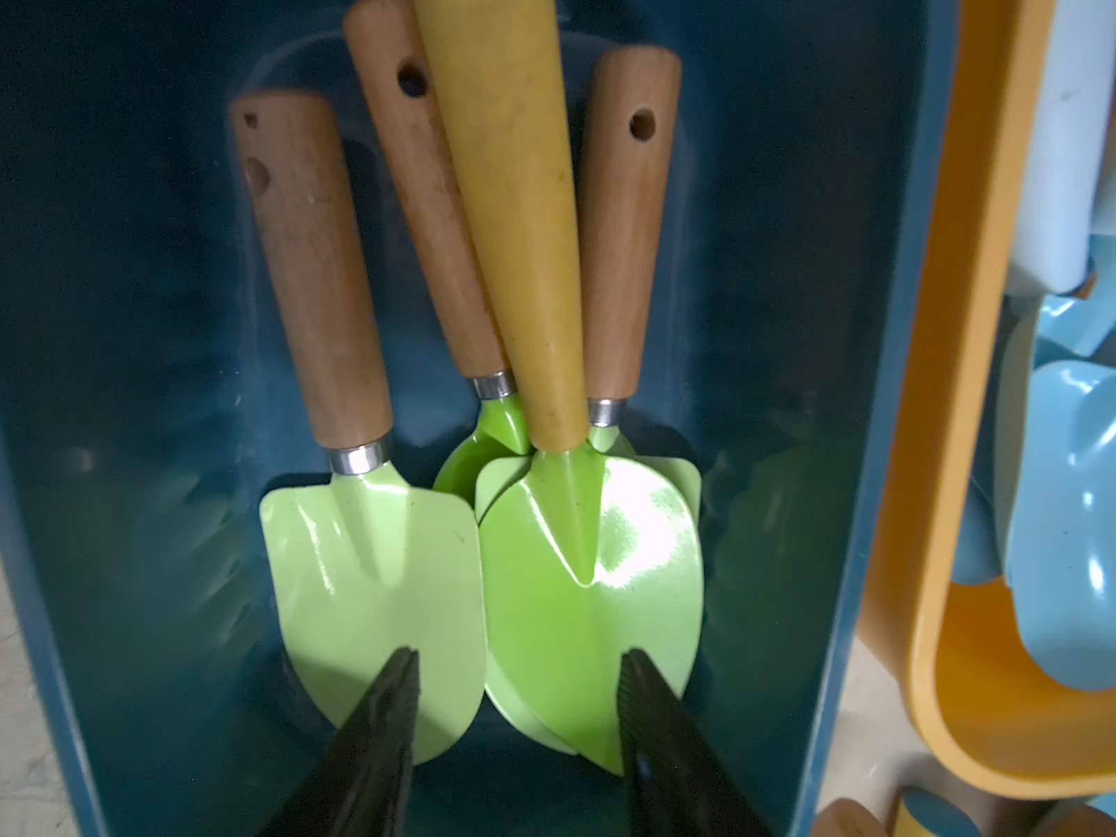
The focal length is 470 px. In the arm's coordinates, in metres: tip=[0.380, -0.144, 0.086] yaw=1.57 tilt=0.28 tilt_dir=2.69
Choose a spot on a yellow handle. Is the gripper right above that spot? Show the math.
Yellow handle: pixel (492, 42)
Spot straight below the gripper: (510, 557)
Offset right in the picture ≈ -0.004 m
Offset up in the picture ≈ 0.109 m
Picture right, in the arm's axes = (cos(yaw), sin(yaw)) = (cos(1.57), sin(1.57)) = (0.001, 1.000)
Picture up, in the arm's axes = (-sin(yaw), cos(yaw)) = (-1.000, 0.001)
Move = offset right · picture right + offset up · picture up = -0.004 · (0.001, 1.000) + 0.109 · (-1.000, 0.001) = (-0.109, -0.004) m
Target = tip + move = (0.380, -0.144) + (-0.109, -0.004) = (0.271, -0.148) m
Length of the move = √((-0.109)² + (-0.004)²) = 0.109 m
Lined up (within 0.02 m)? 0.109 ≥ 0.02, so no
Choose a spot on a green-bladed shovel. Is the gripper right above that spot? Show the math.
Green-bladed shovel: pixel (372, 545)
Spot straight below the gripper: (510, 557)
Offset right in the picture ≈ -0.041 m
Offset up in the picture ≈ 0.001 m
Picture right, in the arm's axes = (cos(yaw), sin(yaw)) = (cos(1.57), sin(1.57)) = (0.001, 1.000)
Picture up, in the arm's axes = (-sin(yaw), cos(yaw)) = (-1.000, 0.001)
Move = offset right · picture right + offset up · picture up = -0.041 · (0.001, 1.000) + 0.001 · (-1.000, 0.001) = (-0.001, -0.041) m
Target = tip + move = (0.380, -0.144) + (-0.001, -0.041) = (0.379, -0.185) m
Length of the move = √((-0.001)² + (-0.041)²) = 0.041 m
Lined up (within 0.02 m)? 0.041 ≥ 0.02, so no
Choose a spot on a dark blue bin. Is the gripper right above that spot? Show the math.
Dark blue bin: pixel (134, 411)
Spot straight below the gripper: (510, 557)
Offset right in the picture ≈ -0.083 m
Offset up in the picture ≈ 0.047 m
Picture right, in the arm's axes = (cos(yaw), sin(yaw)) = (cos(1.57), sin(1.57)) = (0.001, 1.000)
Picture up, in the arm's axes = (-sin(yaw), cos(yaw)) = (-1.000, 0.001)
Move = offset right · picture right + offset up · picture up = -0.083 · (0.001, 1.000) + 0.047 · (-1.000, 0.001) = (-0.047, -0.083) m
Target = tip + move = (0.380, -0.144) + (-0.047, -0.083) = (0.333, -0.227) m
Length of the move = √((-0.047)² + (-0.083)²) = 0.095 m
Lined up (within 0.02 m)? 0.095 ≥ 0.02, so no
